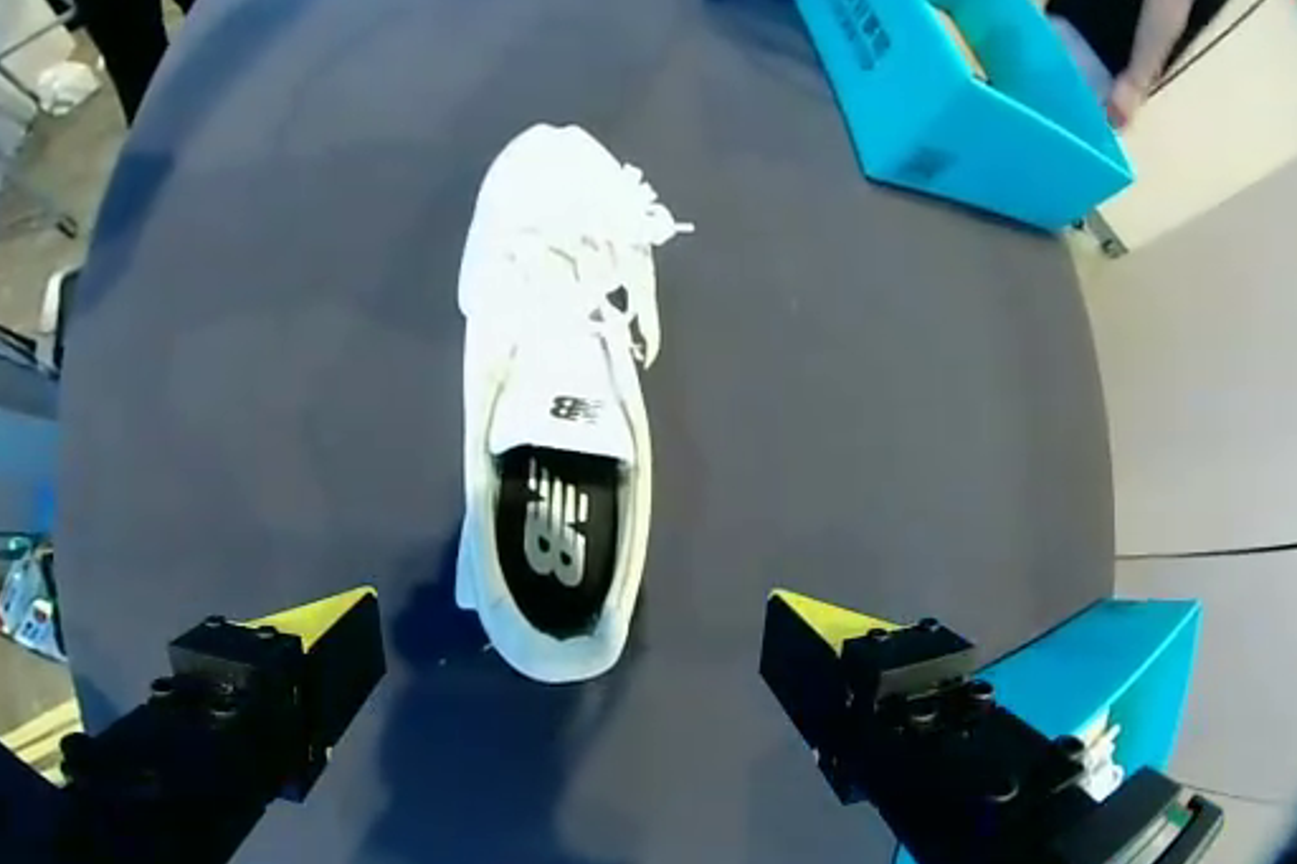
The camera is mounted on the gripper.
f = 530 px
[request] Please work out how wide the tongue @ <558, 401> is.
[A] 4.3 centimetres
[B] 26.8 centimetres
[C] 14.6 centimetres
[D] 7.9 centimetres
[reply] A
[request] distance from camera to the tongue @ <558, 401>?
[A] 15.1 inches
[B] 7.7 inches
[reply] B
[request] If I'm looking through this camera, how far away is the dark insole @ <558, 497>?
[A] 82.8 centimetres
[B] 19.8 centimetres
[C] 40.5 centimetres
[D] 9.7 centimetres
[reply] B
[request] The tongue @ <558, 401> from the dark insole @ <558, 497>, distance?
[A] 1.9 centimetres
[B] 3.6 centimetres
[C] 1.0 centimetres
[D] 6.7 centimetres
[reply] B
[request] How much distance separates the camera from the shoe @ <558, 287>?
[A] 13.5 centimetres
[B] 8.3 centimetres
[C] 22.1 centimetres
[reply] C
